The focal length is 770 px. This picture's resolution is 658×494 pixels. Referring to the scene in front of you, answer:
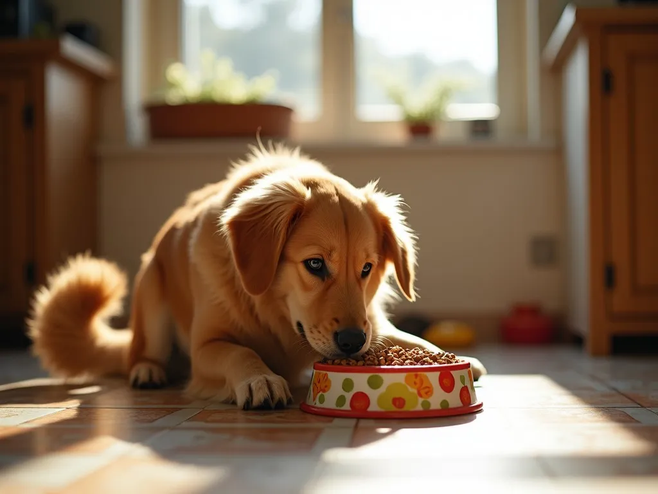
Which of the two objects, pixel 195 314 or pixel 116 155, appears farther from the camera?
pixel 116 155

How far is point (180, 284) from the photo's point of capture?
2.37m

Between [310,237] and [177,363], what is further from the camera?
[177,363]

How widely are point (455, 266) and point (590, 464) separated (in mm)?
2679

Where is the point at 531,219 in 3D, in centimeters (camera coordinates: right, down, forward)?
(100, -14, 384)

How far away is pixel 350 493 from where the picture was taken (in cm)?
107

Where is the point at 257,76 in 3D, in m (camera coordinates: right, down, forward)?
(-0.41, -0.96, 4.39)

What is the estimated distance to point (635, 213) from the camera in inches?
119

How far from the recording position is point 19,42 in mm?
3512

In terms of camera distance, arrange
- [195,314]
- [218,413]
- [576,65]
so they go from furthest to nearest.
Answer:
[576,65] → [195,314] → [218,413]

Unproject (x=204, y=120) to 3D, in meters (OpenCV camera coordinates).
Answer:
(-0.64, -0.65, 3.98)

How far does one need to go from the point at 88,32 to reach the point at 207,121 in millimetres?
770

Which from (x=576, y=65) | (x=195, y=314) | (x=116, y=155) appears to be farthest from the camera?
(x=116, y=155)

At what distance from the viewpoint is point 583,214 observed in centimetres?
321

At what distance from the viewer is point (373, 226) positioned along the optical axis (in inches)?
79.2

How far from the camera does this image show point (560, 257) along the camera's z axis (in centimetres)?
381

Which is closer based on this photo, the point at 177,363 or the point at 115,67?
the point at 177,363

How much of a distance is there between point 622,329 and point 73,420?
2.15 metres

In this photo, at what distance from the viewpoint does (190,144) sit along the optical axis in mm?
3934

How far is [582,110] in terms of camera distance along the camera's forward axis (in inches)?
125

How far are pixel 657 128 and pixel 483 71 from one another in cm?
140

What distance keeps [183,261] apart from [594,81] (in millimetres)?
1780

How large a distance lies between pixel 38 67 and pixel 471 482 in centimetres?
312
